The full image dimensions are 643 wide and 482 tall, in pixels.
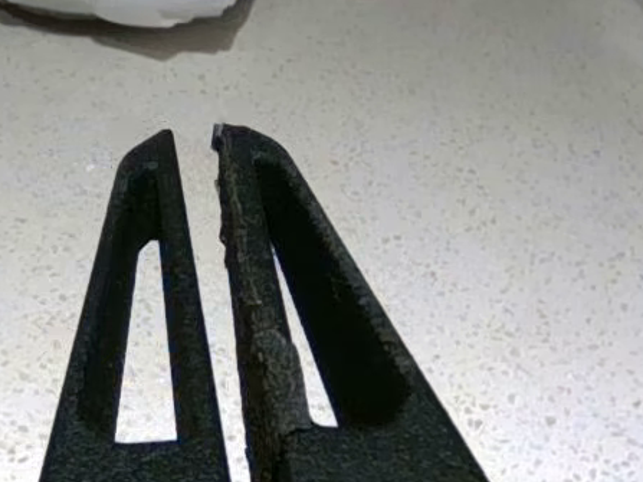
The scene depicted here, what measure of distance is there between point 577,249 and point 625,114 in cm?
11.1

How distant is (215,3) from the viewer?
0.514 meters

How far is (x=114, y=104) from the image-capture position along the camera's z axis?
49.9cm

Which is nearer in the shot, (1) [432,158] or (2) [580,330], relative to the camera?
(2) [580,330]

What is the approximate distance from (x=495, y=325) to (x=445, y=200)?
7.6 centimetres

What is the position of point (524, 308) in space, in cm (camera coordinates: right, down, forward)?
(8.4, 2.9, 42.8)

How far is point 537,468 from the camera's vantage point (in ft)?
1.229

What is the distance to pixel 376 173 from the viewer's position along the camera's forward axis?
47.8cm

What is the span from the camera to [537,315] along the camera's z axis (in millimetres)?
427

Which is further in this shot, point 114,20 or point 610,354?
point 114,20

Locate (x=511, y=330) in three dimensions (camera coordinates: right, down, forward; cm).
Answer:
(7.7, 3.7, 41.8)

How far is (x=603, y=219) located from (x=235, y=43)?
223mm

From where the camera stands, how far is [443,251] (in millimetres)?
446

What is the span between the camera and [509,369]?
405 millimetres

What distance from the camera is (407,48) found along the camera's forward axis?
55.8 cm

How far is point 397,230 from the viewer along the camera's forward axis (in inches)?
17.81

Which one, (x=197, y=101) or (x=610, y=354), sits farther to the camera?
(x=197, y=101)

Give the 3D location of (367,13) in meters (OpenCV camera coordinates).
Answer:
(0.026, -0.140, 0.580)

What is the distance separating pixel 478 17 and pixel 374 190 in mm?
174

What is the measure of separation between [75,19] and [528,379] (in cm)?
33.8

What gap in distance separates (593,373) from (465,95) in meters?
0.184
